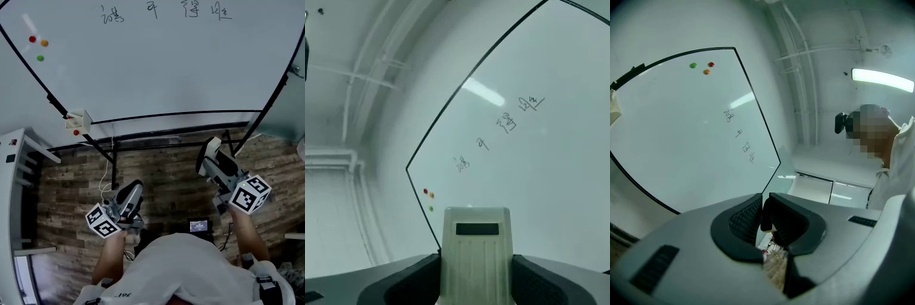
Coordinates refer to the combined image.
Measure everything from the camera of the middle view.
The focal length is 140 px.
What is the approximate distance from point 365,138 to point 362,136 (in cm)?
15.1

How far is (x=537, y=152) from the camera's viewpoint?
0.40 meters

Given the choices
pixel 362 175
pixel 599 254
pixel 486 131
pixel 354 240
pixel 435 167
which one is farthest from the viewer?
pixel 362 175

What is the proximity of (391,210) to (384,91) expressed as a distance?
177.5 cm

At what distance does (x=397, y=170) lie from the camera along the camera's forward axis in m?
1.73

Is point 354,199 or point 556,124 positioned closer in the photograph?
point 556,124

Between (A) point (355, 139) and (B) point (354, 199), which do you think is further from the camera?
(A) point (355, 139)

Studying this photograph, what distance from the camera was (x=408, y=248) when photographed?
153.6cm

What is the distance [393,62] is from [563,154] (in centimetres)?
196.1

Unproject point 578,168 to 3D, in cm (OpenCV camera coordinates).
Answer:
(32.6, 3.0, 30.5)

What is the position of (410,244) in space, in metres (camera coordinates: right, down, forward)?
(-0.597, 1.068, 1.486)

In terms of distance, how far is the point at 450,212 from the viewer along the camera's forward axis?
106mm

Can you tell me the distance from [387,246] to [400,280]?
221.5 cm

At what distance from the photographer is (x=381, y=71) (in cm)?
183.2

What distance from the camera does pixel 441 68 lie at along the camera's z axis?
1360 millimetres

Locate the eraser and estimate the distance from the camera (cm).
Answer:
(477, 282), 7.7 cm

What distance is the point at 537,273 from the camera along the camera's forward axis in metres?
0.06

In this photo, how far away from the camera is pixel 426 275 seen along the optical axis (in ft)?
0.24
